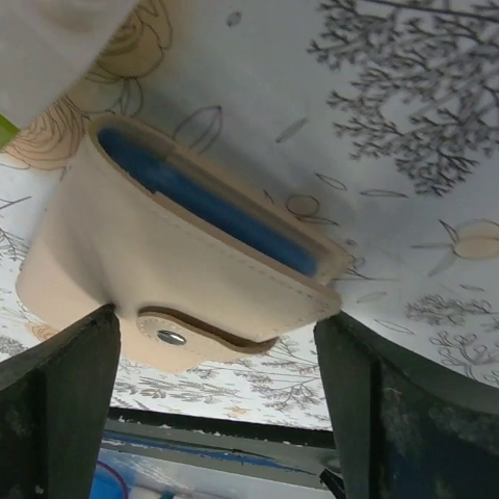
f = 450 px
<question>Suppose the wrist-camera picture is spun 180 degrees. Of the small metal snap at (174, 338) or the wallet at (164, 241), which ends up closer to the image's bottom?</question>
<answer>The wallet.</answer>
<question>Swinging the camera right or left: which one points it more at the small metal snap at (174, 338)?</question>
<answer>Left.</answer>
